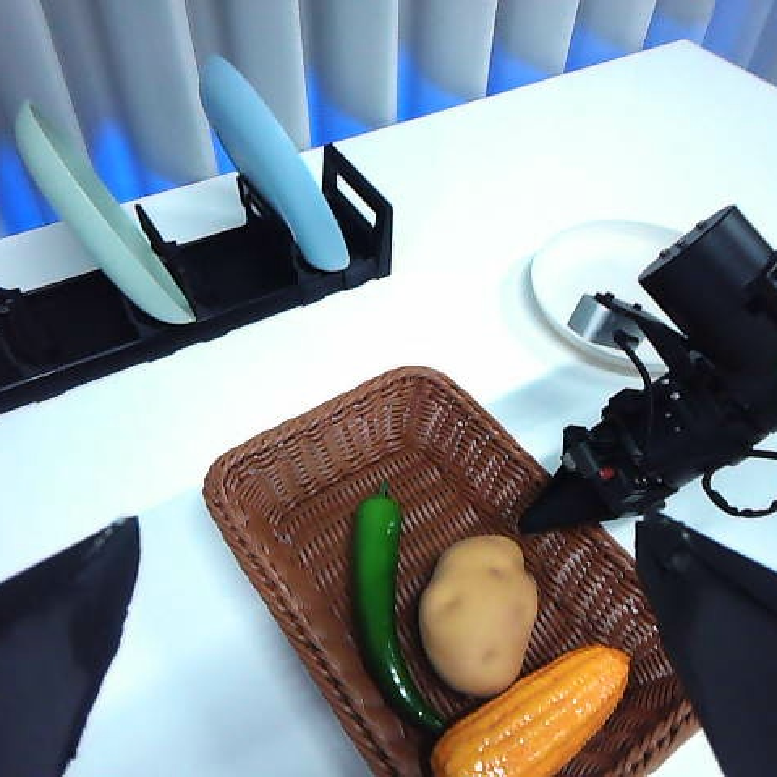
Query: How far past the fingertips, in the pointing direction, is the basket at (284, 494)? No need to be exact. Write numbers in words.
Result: Thirty-five centimetres.
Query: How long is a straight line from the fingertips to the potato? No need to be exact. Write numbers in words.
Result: Four centimetres.
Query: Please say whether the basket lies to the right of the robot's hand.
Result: No.
